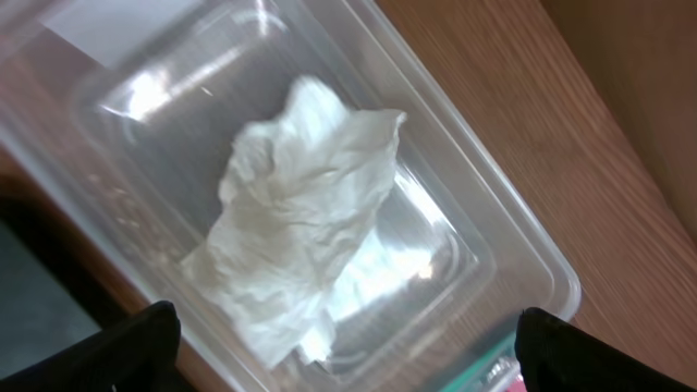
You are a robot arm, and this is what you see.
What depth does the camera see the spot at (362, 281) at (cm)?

28.1

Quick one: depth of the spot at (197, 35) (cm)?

26.9

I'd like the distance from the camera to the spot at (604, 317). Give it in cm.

33.5

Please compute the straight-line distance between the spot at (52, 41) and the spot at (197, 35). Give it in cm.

9.0

